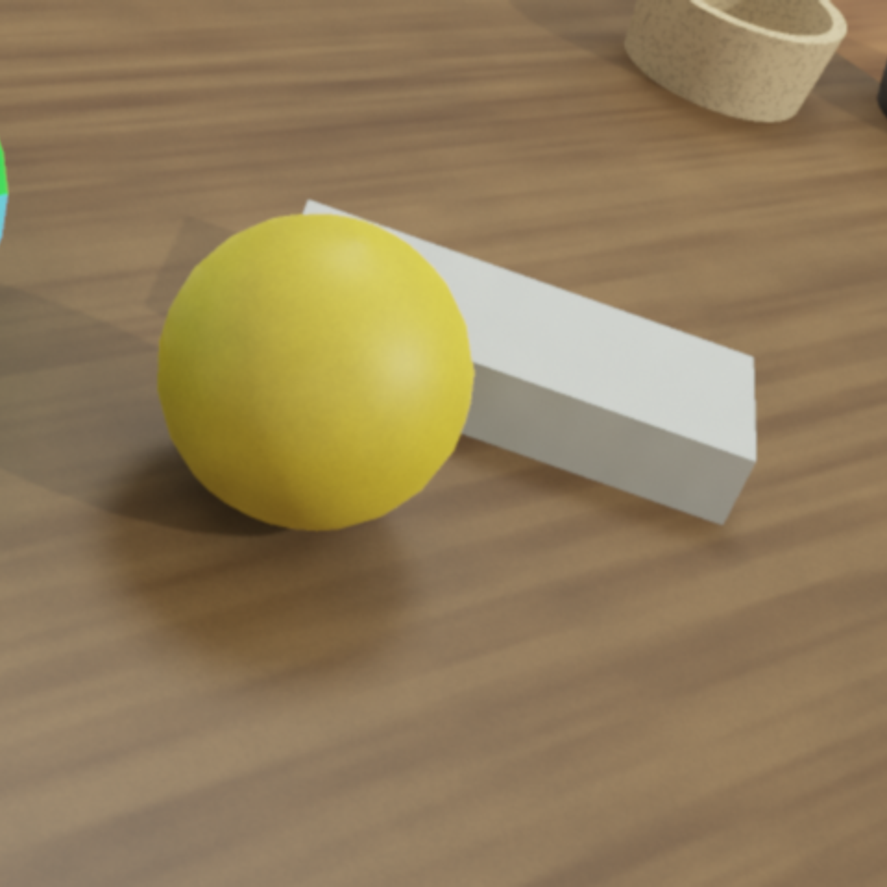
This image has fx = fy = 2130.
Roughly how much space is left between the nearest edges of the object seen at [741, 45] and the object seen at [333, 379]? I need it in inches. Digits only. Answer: 7.0
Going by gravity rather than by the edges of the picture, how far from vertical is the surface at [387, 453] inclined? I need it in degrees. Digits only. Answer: 8
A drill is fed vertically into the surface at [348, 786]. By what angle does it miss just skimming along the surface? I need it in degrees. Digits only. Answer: 90
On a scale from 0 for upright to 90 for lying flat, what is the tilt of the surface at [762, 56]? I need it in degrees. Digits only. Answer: 6
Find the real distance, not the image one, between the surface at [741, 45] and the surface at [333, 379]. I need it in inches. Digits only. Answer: 8.6
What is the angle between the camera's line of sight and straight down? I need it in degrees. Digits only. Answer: 58
